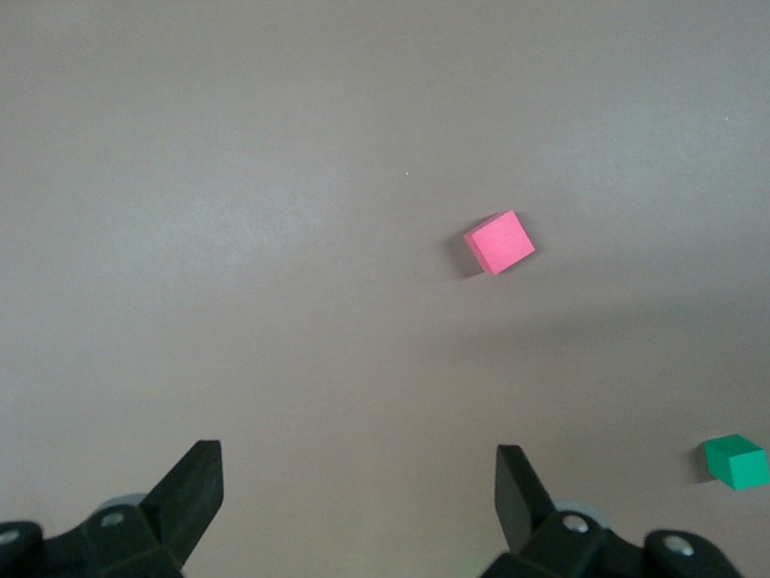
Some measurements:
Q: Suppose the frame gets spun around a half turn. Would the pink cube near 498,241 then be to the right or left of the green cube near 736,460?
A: right
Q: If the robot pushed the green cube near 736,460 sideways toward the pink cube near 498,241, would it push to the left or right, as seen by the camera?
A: left
